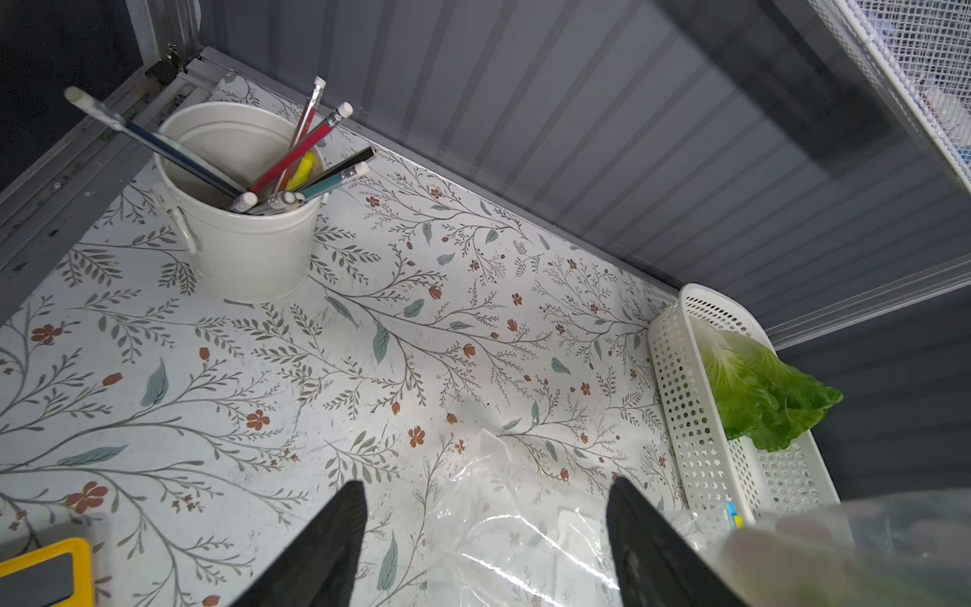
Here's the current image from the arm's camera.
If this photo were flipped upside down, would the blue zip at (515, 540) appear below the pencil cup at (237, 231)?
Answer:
no
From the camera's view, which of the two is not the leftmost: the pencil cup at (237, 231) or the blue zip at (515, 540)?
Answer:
the blue zip
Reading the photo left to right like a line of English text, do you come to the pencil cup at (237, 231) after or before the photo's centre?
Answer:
before
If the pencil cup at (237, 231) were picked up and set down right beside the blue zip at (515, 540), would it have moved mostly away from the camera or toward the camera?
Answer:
away from the camera
